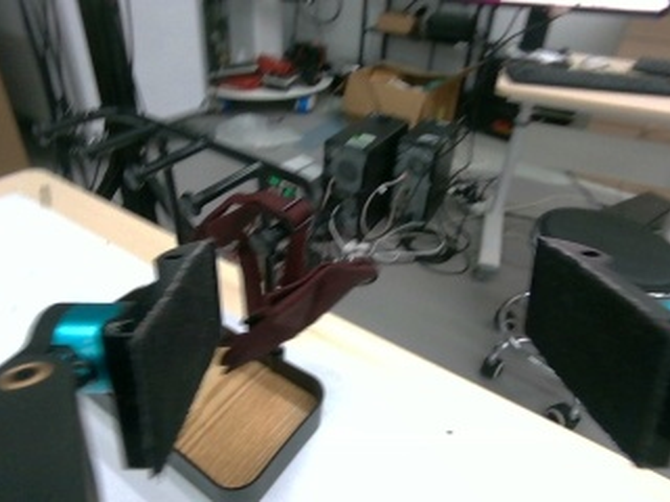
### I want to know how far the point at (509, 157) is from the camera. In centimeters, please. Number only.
161.6

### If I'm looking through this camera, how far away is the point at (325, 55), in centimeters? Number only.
327.3

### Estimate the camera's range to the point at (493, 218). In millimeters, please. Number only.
1732

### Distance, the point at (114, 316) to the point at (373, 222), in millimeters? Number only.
1708

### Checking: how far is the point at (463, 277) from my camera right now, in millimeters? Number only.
1596

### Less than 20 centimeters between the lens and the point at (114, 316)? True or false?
true

